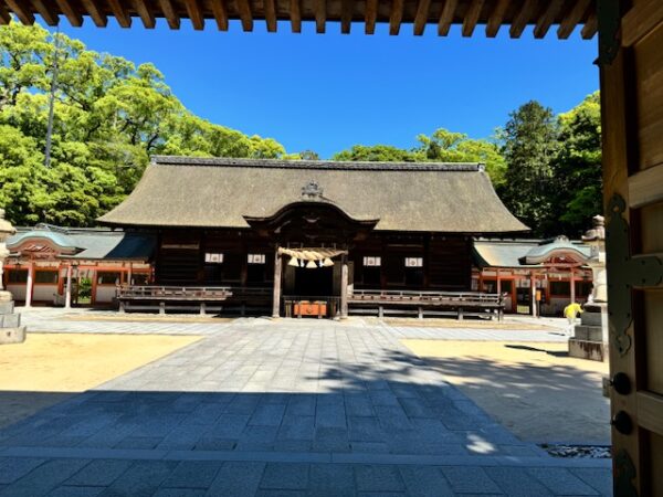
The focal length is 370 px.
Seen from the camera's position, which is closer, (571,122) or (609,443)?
(609,443)

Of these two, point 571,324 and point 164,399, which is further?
point 571,324

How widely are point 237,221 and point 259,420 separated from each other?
14535 millimetres

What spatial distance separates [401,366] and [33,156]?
1145 inches

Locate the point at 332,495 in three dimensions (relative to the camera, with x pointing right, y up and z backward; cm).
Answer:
(0, -180, -271)

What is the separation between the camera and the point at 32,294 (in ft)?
71.8

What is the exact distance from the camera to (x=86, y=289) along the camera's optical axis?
84.8ft

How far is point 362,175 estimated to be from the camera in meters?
22.3

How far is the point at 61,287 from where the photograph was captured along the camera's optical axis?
72.4 ft

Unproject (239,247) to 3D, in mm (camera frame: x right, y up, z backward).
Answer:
(-4548, 27, -18328)

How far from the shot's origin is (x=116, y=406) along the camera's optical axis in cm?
461

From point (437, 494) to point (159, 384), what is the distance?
4.40 metres

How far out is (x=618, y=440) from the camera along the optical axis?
63.9 inches

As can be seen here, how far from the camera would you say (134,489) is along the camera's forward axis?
8.97 ft

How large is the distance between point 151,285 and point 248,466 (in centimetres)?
1638

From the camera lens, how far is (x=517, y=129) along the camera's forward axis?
1357 inches

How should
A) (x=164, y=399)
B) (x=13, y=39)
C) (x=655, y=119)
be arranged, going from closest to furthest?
(x=655, y=119), (x=164, y=399), (x=13, y=39)

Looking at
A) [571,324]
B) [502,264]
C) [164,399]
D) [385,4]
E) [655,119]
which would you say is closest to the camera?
[655,119]

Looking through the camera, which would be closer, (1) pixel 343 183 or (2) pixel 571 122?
(1) pixel 343 183

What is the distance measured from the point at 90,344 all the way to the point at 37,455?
6940mm

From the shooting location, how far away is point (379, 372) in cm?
670

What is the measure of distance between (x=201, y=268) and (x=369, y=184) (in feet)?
33.7

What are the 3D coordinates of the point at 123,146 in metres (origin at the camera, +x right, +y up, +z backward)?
(-16.05, 7.88, -28.66)
